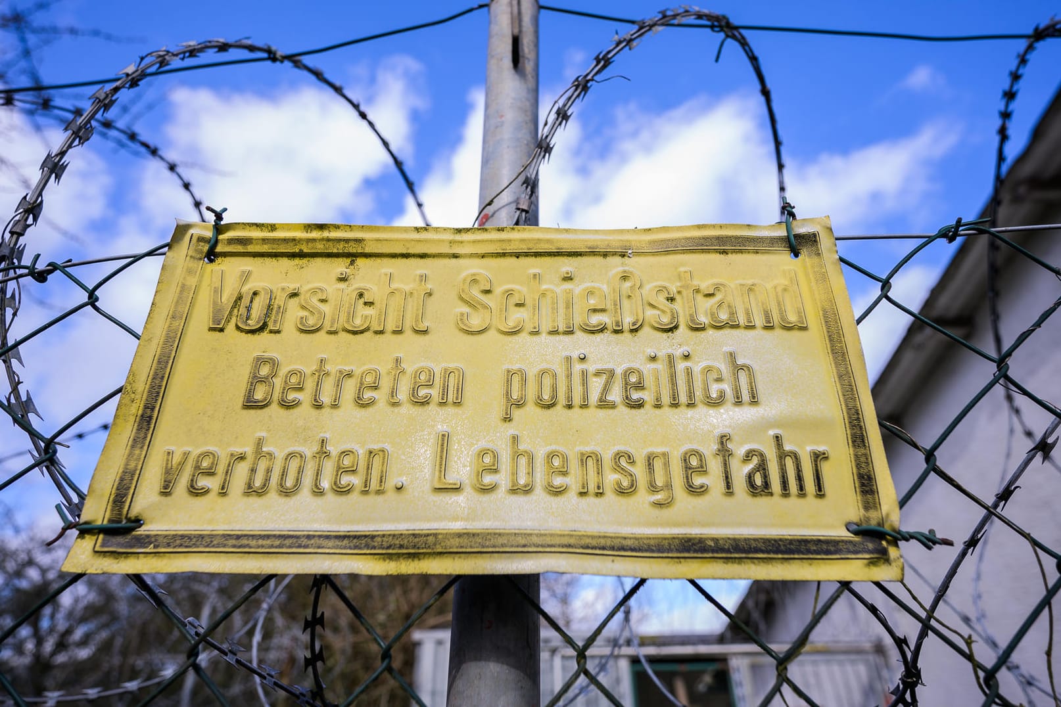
Measured from the camera, the green wire tie at <900, 534> is 37.7 cm away.
Physically, the rusty yellow warning sign at <497, 409> is about 39.7 cm in length.
A string stretched from the rusty yellow warning sign at <497, 409> to the green wire tie at <900, 534> would measure 20.7 cm.
